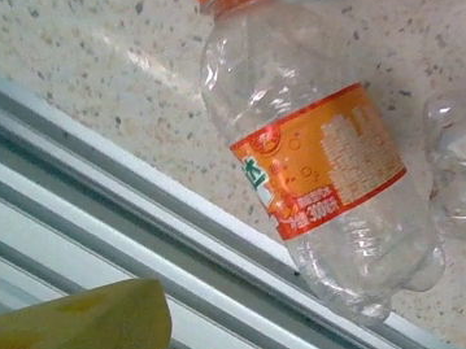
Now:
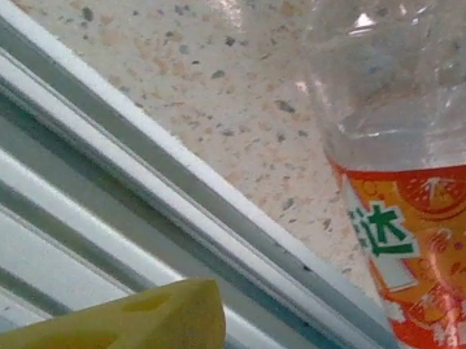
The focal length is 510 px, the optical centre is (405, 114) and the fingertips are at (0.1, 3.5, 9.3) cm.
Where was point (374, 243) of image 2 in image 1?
[252, 182]
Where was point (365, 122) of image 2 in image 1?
[229, 117]
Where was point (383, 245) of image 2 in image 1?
[255, 181]
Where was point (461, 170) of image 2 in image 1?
[273, 126]
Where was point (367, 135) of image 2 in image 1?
[231, 123]
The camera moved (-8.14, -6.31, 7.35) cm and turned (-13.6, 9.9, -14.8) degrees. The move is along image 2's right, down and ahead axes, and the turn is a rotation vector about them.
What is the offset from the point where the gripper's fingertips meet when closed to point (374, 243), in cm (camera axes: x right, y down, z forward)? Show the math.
Match in image 1: (252, 182)
Lens distortion: small
Corrected for the turn = (252, 182) rotated by (13.6, -9.9, 14.8) degrees = (152, 5)
Shift in y = 5 - 243 = -238 px
Pixels from centre = 5 - 114 = -109 px
Depth = (focal length * move down - pixels from centre * move ahead) / shift = (510 * (-6.31) - (-109) * 7.35) / (-238) = (-3218.1 - (-801.15)) / (-238) = -2416.95 / (-238) = 10.2 cm
Right of the camera = (x - centre x) * depth / focal length = (374 - 405) * 10.2 / 510 = -0.6 cm
Down from the camera = (y - centre y) * depth / focal length = (243 - 114) * 10.2 / 510 = 2.6 cm
From the fingertips = (right, down, depth) - fingertips = (-0.6, 2.6, 10.2) - (0.1, 3.5, 9.3) = (-0.7, -0.9, 0.9) cm
If I closed now, would that point be between the fingertips? maybe
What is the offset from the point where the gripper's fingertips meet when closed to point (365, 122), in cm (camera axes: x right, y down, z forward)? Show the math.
Match in image 1: (229, 117)
Lens distortion: small
Corrected for the turn = (229, 117) rotated by (13.6, -9.9, 14.8) degrees = (137, -74)
Shift in x = 137 - 365 = -228 px
Pixels from centre = 137 - 405 = -268 px
Depth = (focal length * move right - pixels from centre * move ahead) / shift = (510 * (-8.14) - (-268) * 7.35) / (-228) = (-4151.4 - (-1969.8)) / (-228) = -2181.6 / (-228) = 9.6 cm
Right of the camera = (x - centre x) * depth / focal length = (365 - 405) * 9.6 / 510 = -0.8 cm
Down from the camera = (y - centre y) * depth / focal length = (122 - 114) * 9.6 / 510 = 0.2 cm
From the fingertips = (right, down, depth) - fingertips = (-0.8, 0.2, 9.6) - (0.1, 3.5, 9.3) = (-0.9, -3.3, 0.3) cm
If I closed now, would that point be between the fingertips? no
